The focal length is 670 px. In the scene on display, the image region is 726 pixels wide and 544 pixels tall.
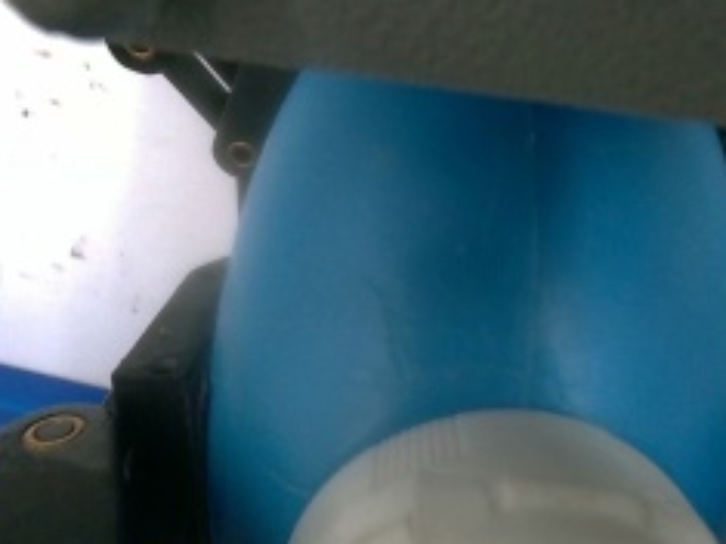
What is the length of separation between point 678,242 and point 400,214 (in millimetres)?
30

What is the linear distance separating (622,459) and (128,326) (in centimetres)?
35.3

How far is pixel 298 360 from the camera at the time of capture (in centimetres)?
6.8

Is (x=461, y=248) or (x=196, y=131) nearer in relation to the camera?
(x=461, y=248)

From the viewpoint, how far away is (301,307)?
0.227ft

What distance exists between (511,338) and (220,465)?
0.035 metres

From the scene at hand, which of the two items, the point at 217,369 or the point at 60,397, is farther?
the point at 60,397

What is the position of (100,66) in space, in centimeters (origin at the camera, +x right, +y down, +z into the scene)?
(-13.1, -10.3, 33.5)

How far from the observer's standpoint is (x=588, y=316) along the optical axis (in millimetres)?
66

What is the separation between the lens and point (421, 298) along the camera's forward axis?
0.216 feet

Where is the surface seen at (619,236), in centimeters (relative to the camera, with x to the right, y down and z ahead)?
(2.6, -0.4, 6.8)

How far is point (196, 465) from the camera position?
3.00 inches

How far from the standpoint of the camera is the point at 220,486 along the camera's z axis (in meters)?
0.075

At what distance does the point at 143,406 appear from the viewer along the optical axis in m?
0.075

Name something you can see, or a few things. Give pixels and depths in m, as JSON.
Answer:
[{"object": "pale cap", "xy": [508, 536], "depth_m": 0.048}]

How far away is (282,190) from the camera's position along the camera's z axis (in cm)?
7.4

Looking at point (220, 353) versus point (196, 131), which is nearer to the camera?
point (220, 353)

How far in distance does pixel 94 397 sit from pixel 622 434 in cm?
36.2
